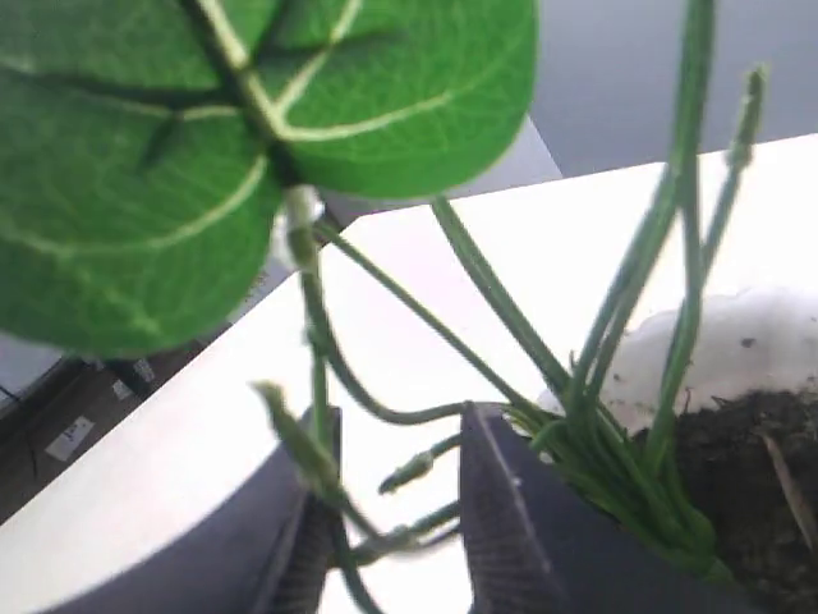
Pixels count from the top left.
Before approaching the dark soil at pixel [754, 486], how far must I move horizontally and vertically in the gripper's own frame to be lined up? In the gripper's own frame, pointing the fingers straight at the dark soil at pixel [754, 486] calls for a shift of 9 cm right and 4 cm down.
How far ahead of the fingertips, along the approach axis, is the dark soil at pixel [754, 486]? The forward offset of the dark soil at pixel [754, 486] from the gripper's fingertips along the gripper's pointing direction is 4 cm.
